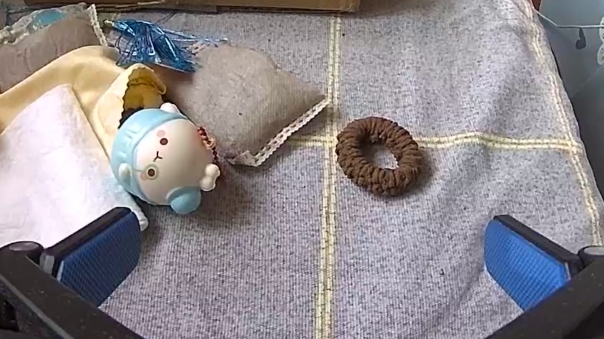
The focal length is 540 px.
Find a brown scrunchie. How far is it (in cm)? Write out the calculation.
Location: (362, 132)
Endpoints: (342, 131), (415, 180)
Apparent size = sqrt((415 - 342)**2 + (180 - 131)**2) = 88 px
Actual size ~ 4.6 cm
Distance from the camera = focal length * actual size / apparent size = 540 * 4.6 / 88 = 28.2 cm
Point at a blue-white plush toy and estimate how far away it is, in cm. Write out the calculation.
Location: (162, 158)
Endpoints: (122, 123), (202, 190)
Apparent size = sqrt((202 - 122)**2 + (190 - 123)**2) = 104 px
Actual size ~ 4.9 cm
Distance from the camera = focal length * actual size / apparent size = 540 * 4.9 / 104 = 25.4 cm
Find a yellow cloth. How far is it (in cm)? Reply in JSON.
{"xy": [106, 90], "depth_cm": 27.9}
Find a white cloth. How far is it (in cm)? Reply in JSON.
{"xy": [42, 181], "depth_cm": 24.7}
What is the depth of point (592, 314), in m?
0.067
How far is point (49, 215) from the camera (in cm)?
23.8
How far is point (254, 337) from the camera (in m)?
0.215
